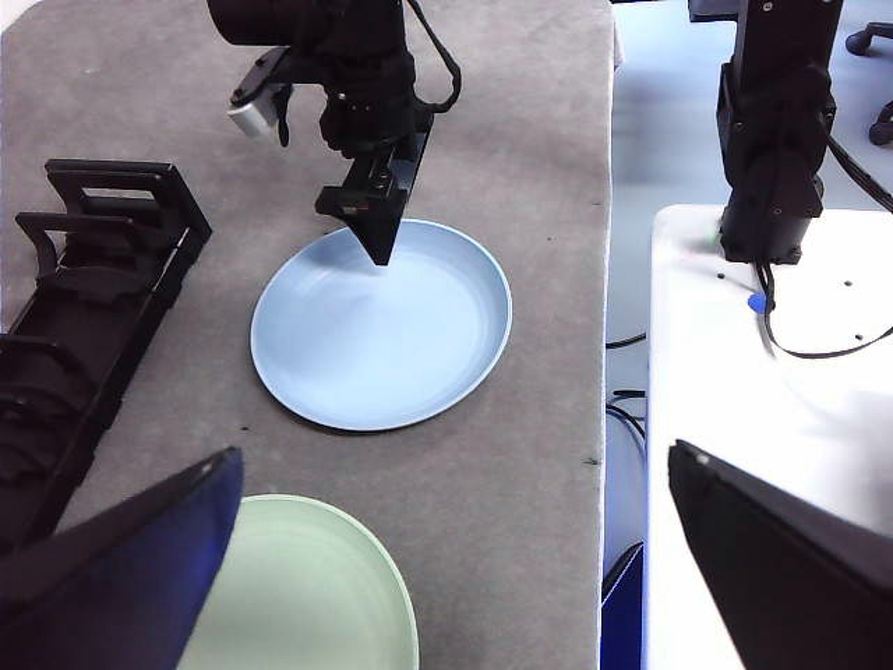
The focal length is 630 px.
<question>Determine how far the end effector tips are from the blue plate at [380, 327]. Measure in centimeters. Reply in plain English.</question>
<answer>The straight-line distance between the gripper tips and the blue plate at [380, 327] is 37.7 cm.</answer>
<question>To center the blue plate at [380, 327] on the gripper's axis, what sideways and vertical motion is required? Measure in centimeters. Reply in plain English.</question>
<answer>In the tool frame, pointing the fingers straight at the blue plate at [380, 327] calls for a shift of 6.2 cm to the left and 9.8 cm down.</answer>
